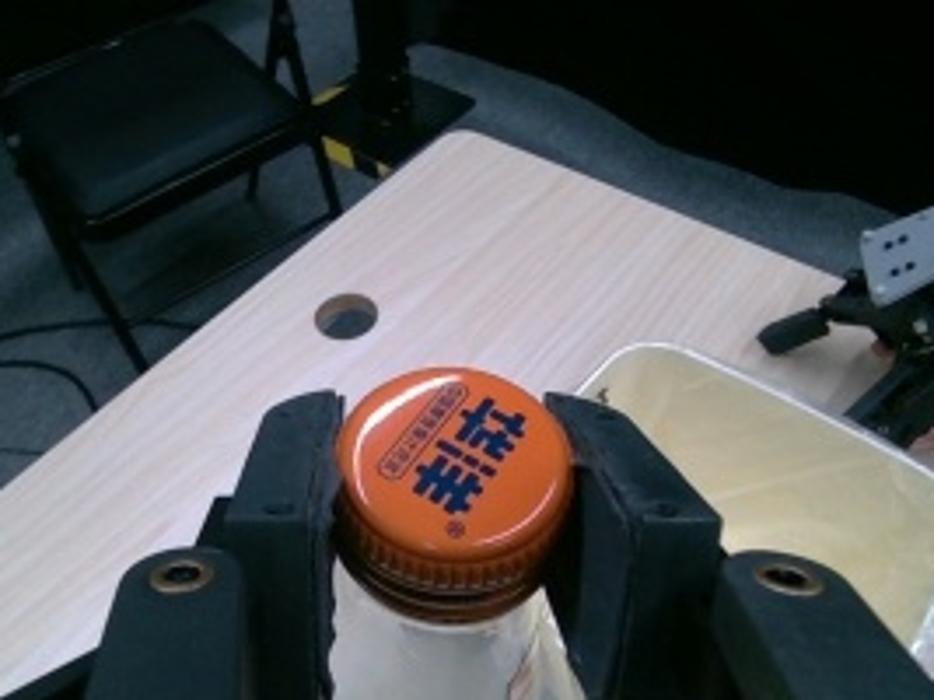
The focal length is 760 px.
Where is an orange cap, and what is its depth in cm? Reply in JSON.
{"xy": [453, 446], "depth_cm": 9.1}
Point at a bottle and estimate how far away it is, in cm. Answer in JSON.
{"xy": [477, 642], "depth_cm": 9.5}
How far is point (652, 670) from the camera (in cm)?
7.9
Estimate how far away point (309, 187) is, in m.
1.760
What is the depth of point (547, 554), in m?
0.088
